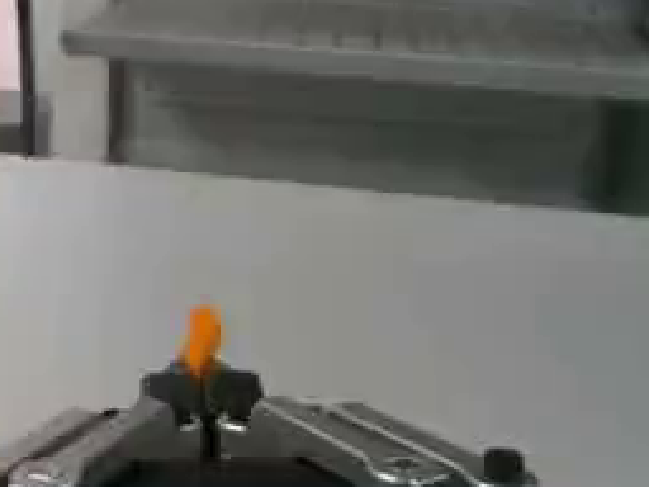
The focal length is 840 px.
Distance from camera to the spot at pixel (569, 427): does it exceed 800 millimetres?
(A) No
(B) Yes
(A) No
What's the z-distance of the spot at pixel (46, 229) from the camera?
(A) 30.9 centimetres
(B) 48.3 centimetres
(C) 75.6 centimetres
(B) 48.3 centimetres
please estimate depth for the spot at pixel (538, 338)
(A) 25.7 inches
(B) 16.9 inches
(B) 16.9 inches
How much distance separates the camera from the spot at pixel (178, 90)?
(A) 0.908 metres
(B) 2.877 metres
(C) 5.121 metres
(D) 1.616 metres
(D) 1.616 metres
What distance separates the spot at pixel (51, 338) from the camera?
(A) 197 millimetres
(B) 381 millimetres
(B) 381 millimetres
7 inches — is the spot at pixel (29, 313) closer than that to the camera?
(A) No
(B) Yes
(A) No
